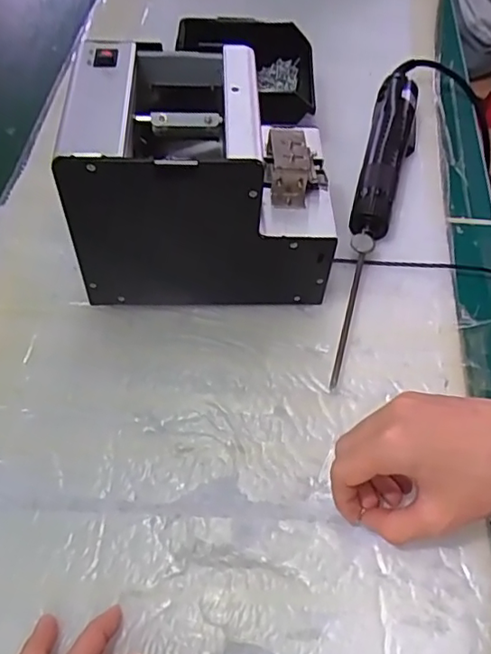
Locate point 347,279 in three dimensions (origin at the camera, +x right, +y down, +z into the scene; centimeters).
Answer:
(8.4, -3.9, 47.7)

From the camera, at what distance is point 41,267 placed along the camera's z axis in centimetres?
47.5

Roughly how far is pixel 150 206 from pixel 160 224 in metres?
0.02

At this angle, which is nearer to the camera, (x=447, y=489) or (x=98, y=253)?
(x=447, y=489)

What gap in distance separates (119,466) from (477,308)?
0.30 meters

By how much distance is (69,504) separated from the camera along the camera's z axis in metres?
0.37

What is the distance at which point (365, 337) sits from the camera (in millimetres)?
445

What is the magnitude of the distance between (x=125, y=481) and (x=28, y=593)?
0.08 meters

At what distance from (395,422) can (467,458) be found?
0.133 feet

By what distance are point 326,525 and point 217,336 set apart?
6.28 inches

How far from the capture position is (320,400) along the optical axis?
0.41 metres

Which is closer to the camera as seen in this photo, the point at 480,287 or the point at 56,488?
the point at 56,488

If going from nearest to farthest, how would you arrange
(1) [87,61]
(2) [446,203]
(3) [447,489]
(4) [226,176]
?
(3) [447,489]
(4) [226,176]
(1) [87,61]
(2) [446,203]

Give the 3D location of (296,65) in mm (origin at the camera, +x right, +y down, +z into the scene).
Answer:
(52, -267, 597)

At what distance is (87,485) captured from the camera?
0.38 m

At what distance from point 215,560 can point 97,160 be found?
0.811 ft

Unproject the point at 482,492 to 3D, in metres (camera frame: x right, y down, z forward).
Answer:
(0.123, 0.086, 0.300)

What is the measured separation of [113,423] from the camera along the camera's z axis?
0.40 metres

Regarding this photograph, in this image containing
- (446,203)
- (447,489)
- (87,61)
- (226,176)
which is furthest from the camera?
(446,203)

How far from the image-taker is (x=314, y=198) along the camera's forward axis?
0.42 m

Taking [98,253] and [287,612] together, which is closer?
[287,612]

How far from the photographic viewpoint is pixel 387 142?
0.52 metres

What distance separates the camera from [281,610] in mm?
333
